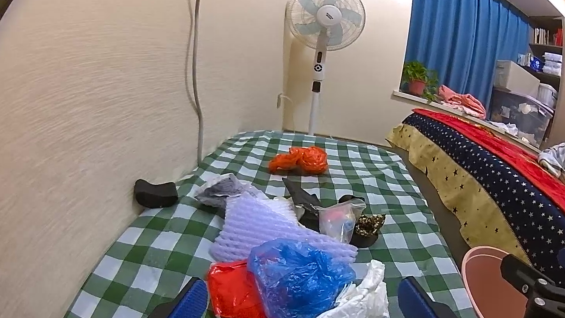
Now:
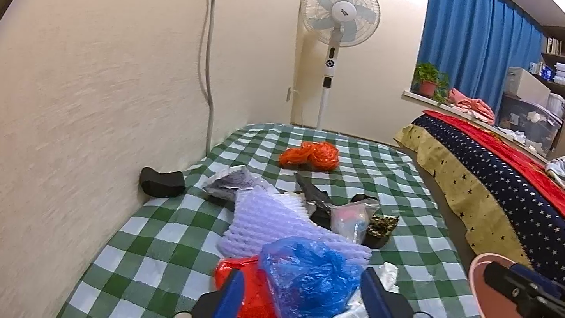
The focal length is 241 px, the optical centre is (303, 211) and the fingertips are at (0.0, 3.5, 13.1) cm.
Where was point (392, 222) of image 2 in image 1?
[379, 220]
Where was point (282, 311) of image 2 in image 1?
[271, 310]
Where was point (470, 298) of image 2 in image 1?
[463, 291]
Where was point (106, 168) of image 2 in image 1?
[104, 181]
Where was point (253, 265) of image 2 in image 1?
[243, 267]
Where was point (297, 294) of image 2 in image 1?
[285, 293]
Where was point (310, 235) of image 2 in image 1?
[297, 236]
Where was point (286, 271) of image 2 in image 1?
[273, 271]
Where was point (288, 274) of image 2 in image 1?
[275, 274]
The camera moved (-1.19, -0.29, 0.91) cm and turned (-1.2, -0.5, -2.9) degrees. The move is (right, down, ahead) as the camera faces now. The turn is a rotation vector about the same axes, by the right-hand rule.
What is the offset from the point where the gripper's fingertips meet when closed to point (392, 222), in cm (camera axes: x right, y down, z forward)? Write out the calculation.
In image 1: (379, 220)
Lens distortion: too large to triangulate
Estimated depth ≈ 26.9 cm
Right of the camera ≈ 10.4 cm
Down from the camera ≈ 1.3 cm
From the fingertips = (right, down, depth) − fingertips = (10.4, 1.3, 26.9) − (0.0, 3.5, 13.1) = (10.4, -2.2, 13.8) cm
Between the fingers? no
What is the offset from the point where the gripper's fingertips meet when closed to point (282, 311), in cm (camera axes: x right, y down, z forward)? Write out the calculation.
In image 1: (271, 310)
Lens distortion: too large to triangulate
Estimated depth ≈ 17.3 cm
Right of the camera ≈ -1.6 cm
Down from the camera ≈ 7.6 cm
From the fingertips = (right, down, depth) − fingertips = (-1.6, 7.6, 17.3) − (0.0, 3.5, 13.1) = (-1.6, 4.1, 4.2) cm
Between the fingers? no
